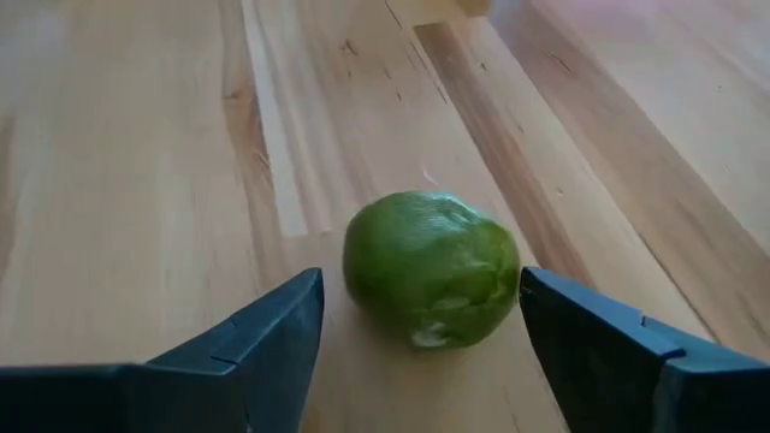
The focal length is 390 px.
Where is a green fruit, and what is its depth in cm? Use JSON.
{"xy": [431, 270], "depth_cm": 9.8}
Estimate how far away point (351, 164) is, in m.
0.161
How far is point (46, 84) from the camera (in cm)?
17.9
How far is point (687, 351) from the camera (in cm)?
6.2
